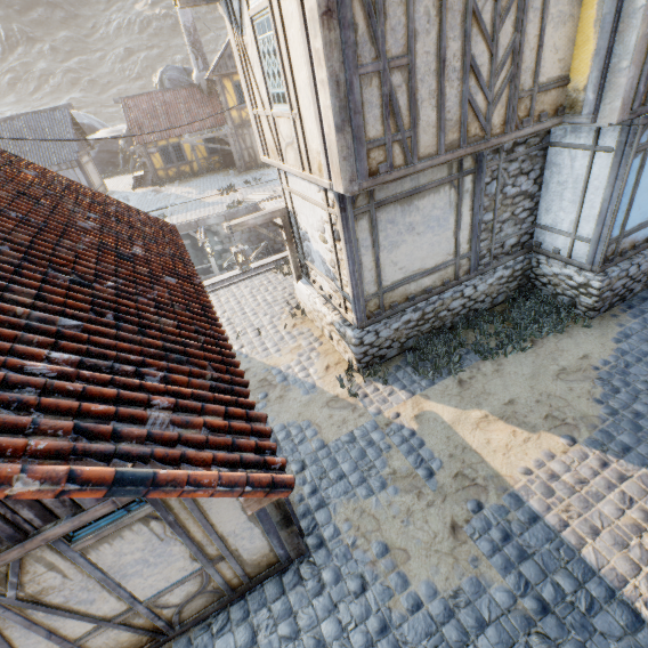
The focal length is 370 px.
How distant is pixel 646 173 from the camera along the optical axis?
6.83 metres

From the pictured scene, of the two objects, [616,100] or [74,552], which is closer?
[74,552]

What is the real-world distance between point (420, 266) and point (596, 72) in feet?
13.6

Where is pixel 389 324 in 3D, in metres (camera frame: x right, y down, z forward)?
(1.39, 0.00, 7.68)

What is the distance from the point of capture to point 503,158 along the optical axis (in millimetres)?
7075

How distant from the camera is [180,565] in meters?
4.26

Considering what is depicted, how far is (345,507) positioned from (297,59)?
664 cm

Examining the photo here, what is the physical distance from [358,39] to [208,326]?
160 inches

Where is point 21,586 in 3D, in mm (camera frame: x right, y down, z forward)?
(-2731, 2365, 3394)

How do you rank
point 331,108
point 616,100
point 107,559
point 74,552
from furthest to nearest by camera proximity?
point 616,100 > point 331,108 > point 107,559 > point 74,552

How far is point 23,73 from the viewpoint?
71.7 m

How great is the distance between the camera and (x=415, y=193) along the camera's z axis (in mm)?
6556

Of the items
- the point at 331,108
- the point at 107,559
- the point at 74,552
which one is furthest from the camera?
the point at 331,108

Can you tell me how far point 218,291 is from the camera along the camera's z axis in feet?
39.8

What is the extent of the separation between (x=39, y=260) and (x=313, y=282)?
234 inches

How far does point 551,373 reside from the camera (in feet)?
23.3

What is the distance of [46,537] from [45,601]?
53.3 inches

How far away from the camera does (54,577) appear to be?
3.51 m

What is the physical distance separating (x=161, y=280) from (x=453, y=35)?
5.33 metres

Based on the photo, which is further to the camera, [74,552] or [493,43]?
[493,43]

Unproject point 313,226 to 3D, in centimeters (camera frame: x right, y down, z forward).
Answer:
(-22, -208, 767)

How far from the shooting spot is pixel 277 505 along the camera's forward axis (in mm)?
4499

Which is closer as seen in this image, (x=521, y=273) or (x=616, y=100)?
(x=616, y=100)
